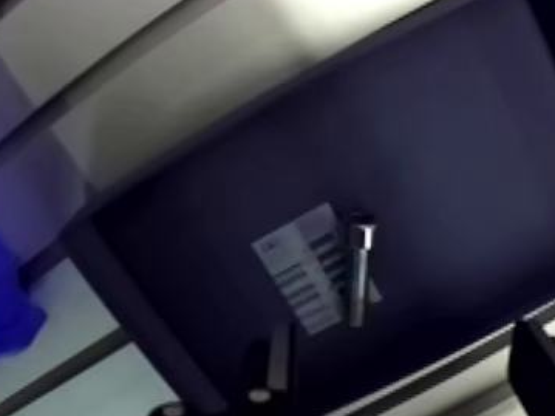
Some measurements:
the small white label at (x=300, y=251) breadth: 31 millimeters
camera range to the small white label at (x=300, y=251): 244 millimeters
